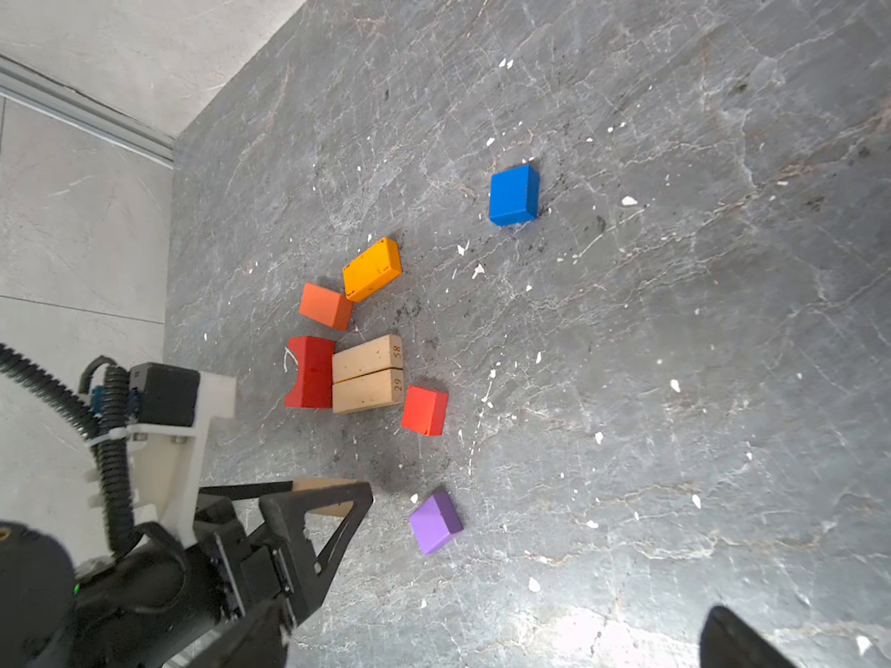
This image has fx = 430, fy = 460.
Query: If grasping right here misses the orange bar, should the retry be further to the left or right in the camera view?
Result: left
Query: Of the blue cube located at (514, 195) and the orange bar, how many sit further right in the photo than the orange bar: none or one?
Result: one
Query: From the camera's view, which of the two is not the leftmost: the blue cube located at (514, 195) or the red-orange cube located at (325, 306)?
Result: the blue cube
